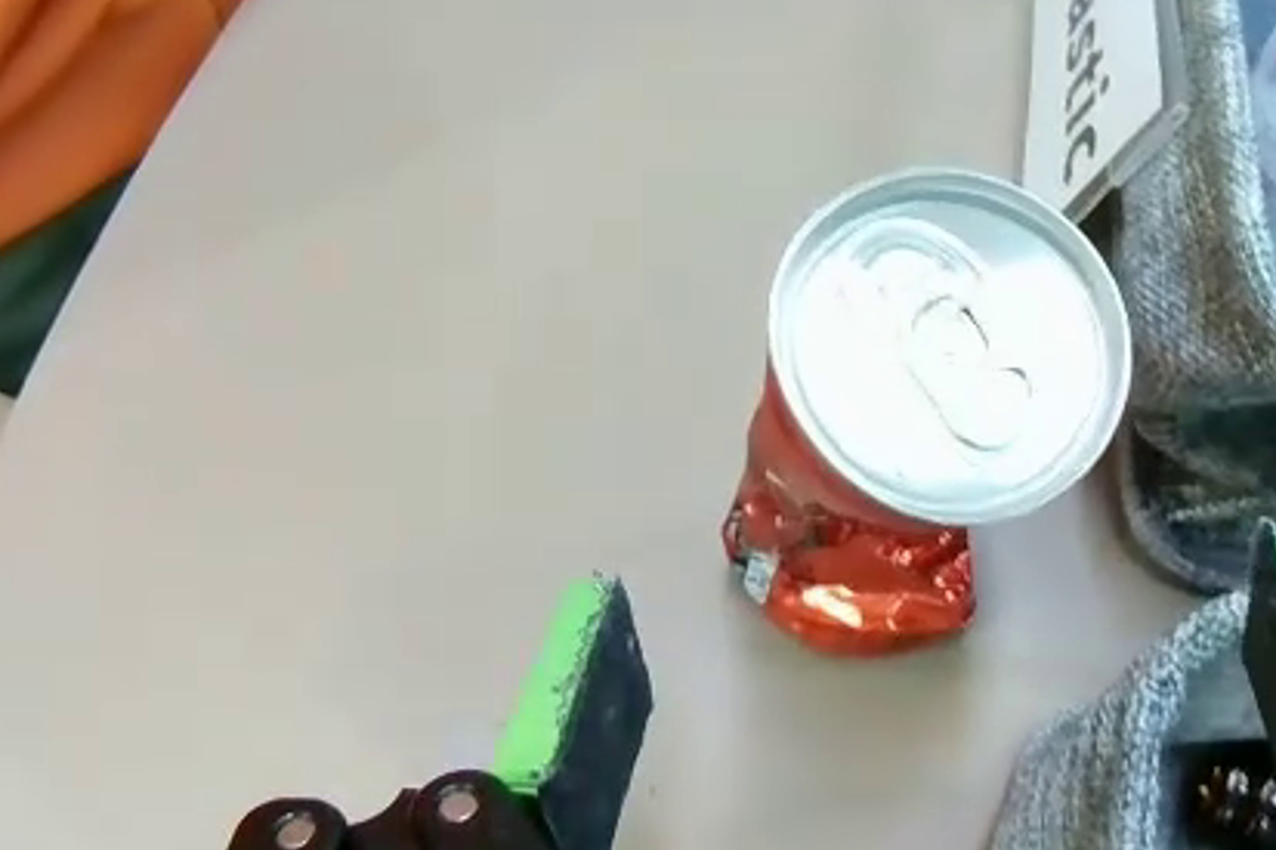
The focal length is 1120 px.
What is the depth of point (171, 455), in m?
0.285
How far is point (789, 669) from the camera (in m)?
0.245
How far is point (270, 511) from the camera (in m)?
0.275
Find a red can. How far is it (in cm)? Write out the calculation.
Position in the image: (950, 353)
Edge pixels: (766, 385), (1102, 452)
Span in pixels = √((1102 - 766)² + (452 - 385)²) = 343 px
Physical span ≈ 4.7 cm
Distance from the camera = focal length × physical span / span in pixels = 1120 × 4.7 / 343 = 15.3 cm
